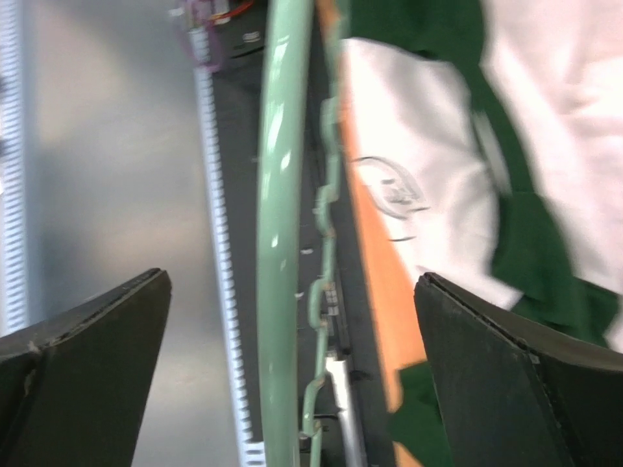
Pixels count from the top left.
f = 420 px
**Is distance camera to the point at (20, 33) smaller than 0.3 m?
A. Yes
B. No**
B

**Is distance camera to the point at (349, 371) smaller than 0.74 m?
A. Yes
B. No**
A

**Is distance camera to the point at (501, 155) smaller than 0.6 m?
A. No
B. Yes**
B

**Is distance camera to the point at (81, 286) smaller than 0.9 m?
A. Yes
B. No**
A

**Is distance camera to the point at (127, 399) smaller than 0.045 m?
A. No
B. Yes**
A

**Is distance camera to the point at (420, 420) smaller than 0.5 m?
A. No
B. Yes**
B

